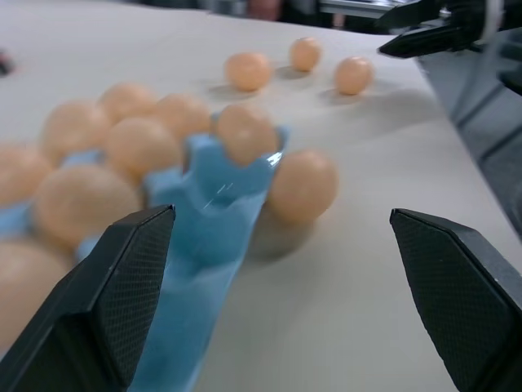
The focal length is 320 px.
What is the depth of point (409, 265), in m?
0.09
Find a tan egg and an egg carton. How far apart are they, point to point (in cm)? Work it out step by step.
Tan egg: at (305, 184), depth ≈ 16.6 cm
Egg carton: at (218, 198), depth ≈ 17.0 cm
Offset in the image plane ≈ 4.6 cm
Depth offset = 17.0 - 16.6 = 0.4 cm
Distance = √(offset in the image plane² + depth offset²) = √(4.6² + 0.4²) = 4.6 cm
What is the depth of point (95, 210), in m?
0.12
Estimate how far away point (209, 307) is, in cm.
11.3
